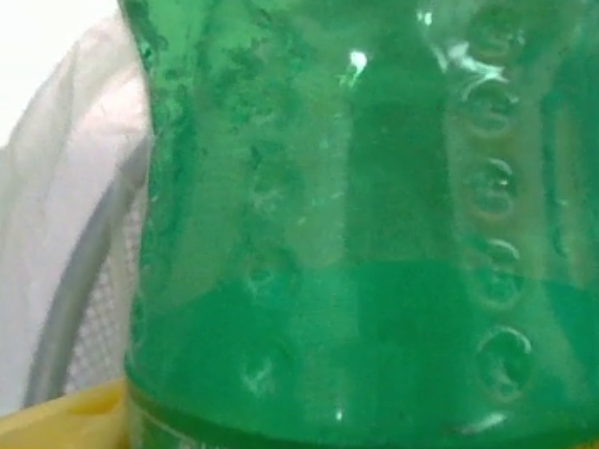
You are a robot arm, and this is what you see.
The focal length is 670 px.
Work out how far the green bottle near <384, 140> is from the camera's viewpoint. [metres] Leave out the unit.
0.06
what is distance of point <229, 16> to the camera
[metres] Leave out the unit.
0.07
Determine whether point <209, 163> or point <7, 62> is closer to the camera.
point <209, 163>
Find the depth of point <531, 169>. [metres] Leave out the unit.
0.06
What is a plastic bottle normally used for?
It is normally used for holding and pouring liquids such as drinks.
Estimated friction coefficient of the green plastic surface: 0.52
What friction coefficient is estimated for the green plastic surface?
The estimated friction coefficient is 0.52.
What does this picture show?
It is a close-up of a translucent green plastic bottle with rows of small round bumps, with a whitish, crinkled material and something yellow beside it.
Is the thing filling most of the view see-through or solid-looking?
Partly see-through
